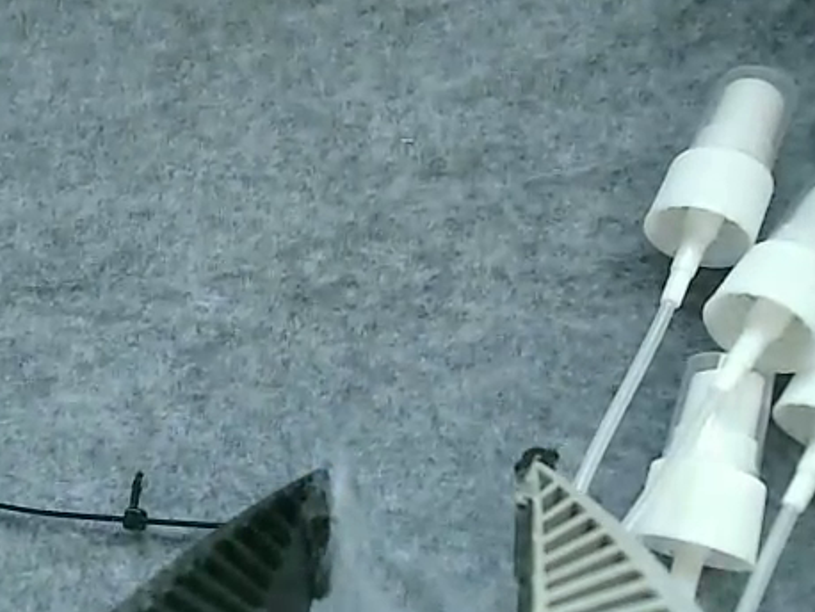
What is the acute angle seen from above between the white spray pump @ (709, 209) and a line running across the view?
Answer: ~63°
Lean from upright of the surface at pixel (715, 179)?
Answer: ~83°
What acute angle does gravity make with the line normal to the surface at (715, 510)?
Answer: ~11°
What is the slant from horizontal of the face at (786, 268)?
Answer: ~13°
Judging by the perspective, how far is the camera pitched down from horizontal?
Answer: ~69°
